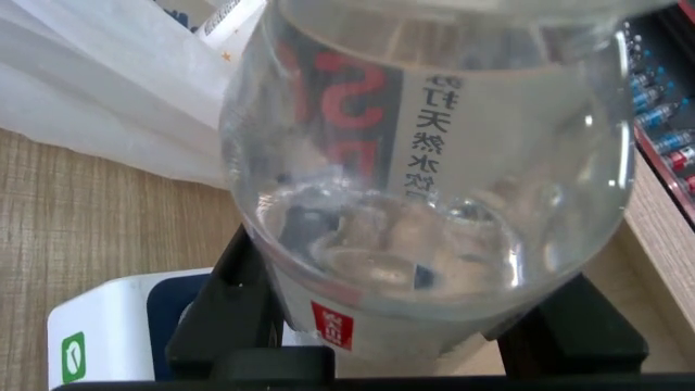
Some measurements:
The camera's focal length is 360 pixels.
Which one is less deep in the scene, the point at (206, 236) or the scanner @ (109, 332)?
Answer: The scanner @ (109, 332).
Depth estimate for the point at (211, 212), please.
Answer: About 26cm.
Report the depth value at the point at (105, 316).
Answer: About 14cm.
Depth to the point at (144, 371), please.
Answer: About 13cm.
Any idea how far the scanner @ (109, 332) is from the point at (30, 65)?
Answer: About 13cm.
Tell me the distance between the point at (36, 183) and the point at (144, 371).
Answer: About 12cm.
